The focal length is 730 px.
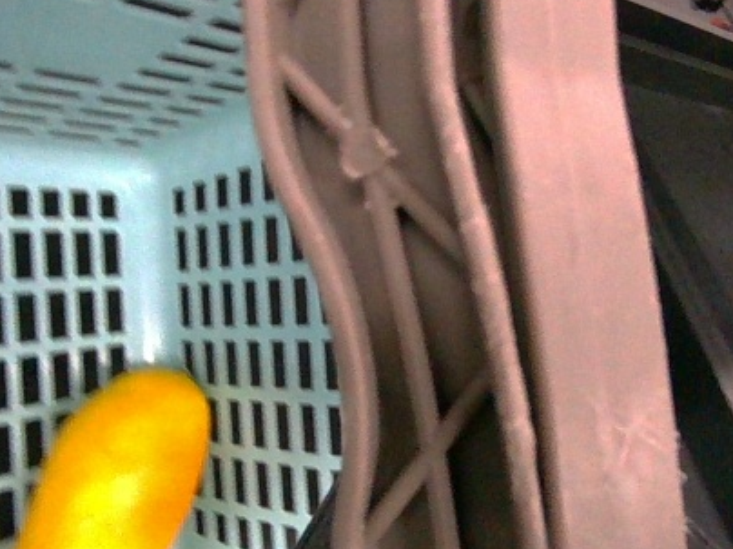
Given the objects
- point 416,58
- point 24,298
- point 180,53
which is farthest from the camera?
point 24,298

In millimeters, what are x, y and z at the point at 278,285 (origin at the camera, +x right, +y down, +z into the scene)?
(-41, 5, 343)

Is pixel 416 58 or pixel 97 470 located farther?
pixel 97 470

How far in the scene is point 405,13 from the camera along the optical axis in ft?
0.221

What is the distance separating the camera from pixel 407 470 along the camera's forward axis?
0.223ft

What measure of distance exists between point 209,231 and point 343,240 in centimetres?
25.0

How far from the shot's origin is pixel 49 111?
27.2cm

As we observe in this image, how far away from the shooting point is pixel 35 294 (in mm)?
313

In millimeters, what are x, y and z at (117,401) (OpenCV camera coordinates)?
(-100, 51, 295)

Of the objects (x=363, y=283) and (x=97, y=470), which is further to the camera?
(x=97, y=470)

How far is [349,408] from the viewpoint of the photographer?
0.067m

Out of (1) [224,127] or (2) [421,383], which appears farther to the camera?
(1) [224,127]

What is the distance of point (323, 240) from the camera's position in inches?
2.68

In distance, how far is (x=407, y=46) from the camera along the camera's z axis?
0.068 m

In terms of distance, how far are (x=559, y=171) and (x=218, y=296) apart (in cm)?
25.9

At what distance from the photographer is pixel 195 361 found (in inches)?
13.13

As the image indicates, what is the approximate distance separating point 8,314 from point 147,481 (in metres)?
0.092

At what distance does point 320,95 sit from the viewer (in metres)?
0.070

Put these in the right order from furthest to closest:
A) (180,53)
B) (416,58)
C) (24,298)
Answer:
(24,298) → (180,53) → (416,58)

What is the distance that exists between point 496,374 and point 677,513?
21 millimetres

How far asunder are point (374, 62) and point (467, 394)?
0.033 m

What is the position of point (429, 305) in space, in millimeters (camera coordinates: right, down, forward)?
(6, 3, 71)

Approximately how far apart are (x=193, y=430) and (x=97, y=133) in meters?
0.129
